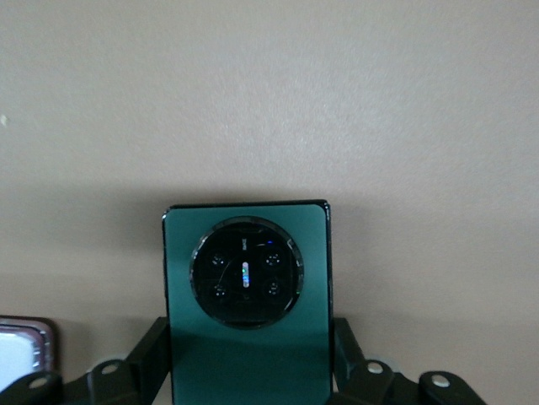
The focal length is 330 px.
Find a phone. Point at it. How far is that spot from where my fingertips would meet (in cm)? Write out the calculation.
Where the fingertips would meet: at (251, 329), depth ~ 16.4 cm
Phone: at (248, 266), depth ~ 12.7 cm
Ahead = object depth - fingertip depth = 12.7 - 16.4 = -3.7 cm
Right of the fingertips ~ 0.1 cm
Down from the fingertips ~ -3.9 cm
Distance = sqrt(ahead**2 + right**2 + down**2) = sqrt((-3.7)**2 + 0.1**2 + (-3.9)**2) = 5.4 cm
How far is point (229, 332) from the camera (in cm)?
13.2
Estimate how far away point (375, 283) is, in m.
0.167
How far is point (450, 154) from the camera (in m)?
0.160
